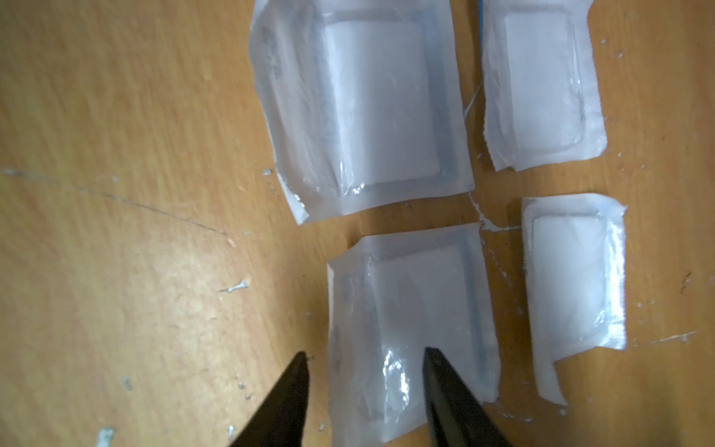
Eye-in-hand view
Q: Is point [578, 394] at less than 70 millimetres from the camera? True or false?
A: False.
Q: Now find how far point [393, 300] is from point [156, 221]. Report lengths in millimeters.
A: 111 millimetres.
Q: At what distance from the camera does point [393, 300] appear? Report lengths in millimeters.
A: 129 millimetres.
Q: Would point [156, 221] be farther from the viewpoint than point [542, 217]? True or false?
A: False.
